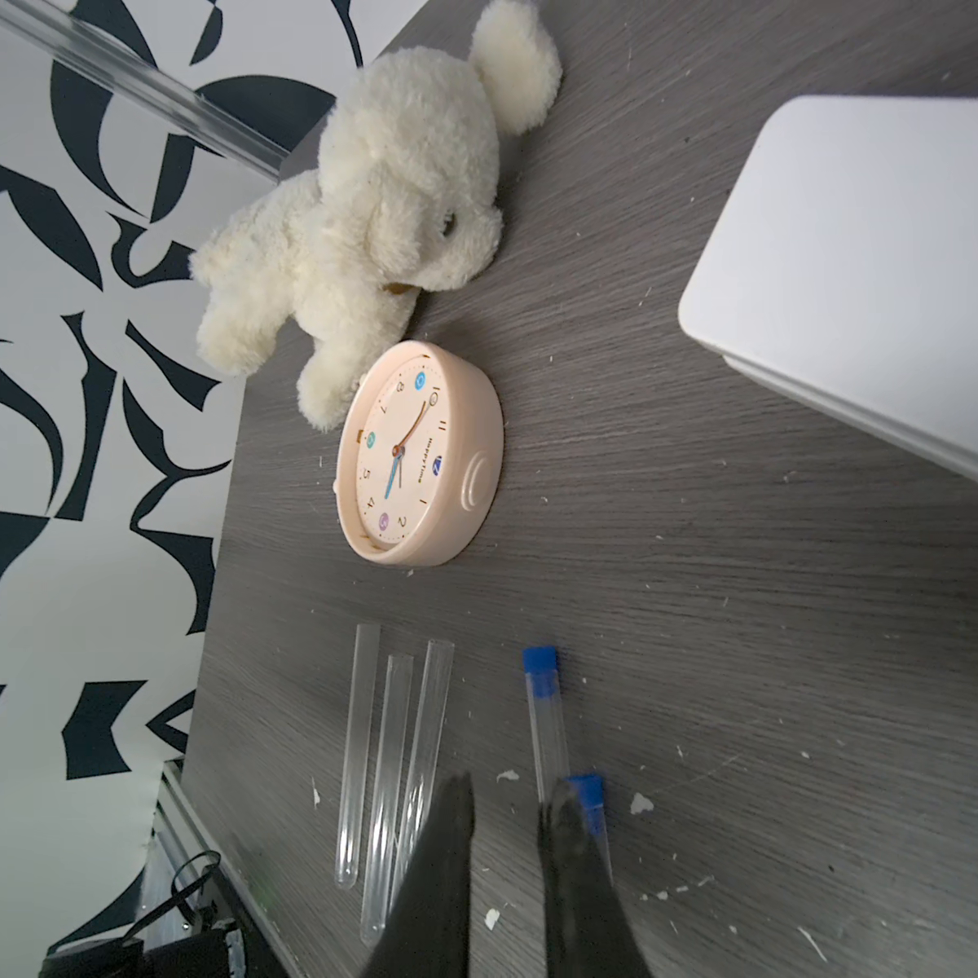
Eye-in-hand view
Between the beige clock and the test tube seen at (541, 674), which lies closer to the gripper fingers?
The test tube.
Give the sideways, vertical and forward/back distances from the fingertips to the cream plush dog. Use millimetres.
75 millimeters to the left, 77 millimeters up, 239 millimeters forward.
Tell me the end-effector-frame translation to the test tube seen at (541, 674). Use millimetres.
4 millimeters to the right, 89 millimeters down, 123 millimeters forward.
